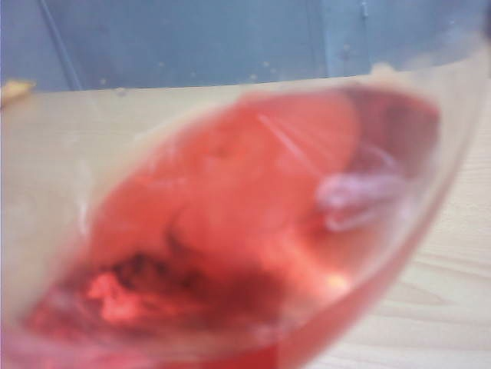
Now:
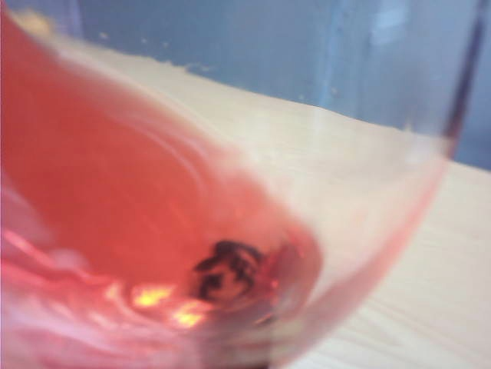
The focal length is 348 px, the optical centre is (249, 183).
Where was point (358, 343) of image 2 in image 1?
[385, 309]
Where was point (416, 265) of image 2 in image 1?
[451, 194]
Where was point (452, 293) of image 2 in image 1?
out of view
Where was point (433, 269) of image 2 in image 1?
[474, 193]
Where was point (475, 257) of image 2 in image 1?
out of view
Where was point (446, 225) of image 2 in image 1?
[480, 142]
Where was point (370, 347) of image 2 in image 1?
[403, 310]
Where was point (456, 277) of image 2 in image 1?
out of view
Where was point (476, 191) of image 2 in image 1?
out of view
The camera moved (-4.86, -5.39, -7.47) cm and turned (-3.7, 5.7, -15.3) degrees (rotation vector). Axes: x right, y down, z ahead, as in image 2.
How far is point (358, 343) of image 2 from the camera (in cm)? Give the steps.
Match in image 1: (385, 309)
Lens distortion: small
Corrected for the turn = (385, 309) rotated by (3.7, -5.7, 15.3) degrees = (311, 306)
Shift in x = 311 - 358 = -47 px
Pixels from centre = 311 - 249 = 62 px
Depth = (focal length * move right - pixels from centre * move ahead) / shift = (348 * (-4.86) - 62 * (-7.47)) / (-47) = (-1691.28 - (-463.14)) / (-47) = -1228.14 / (-47) = 26.1 cm
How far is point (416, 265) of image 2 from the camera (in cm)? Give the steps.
Match in image 1: (451, 194)
Lens distortion: small
Corrected for the turn = (451, 194) rotated by (3.7, -5.7, 15.3) degrees = (400, 217)
Shift in y = 217 - 265 = -48 px
Pixels from centre = 217 - 183 = 34 px
Depth = (focal length * move down - pixels from centre * move ahead) / shift = (348 * (-5.39) - 34 * (-7.47)) / (-48) = (-1875.72 - (-253.98)) / (-48) = -1621.74 / (-48) = 33.8 cm
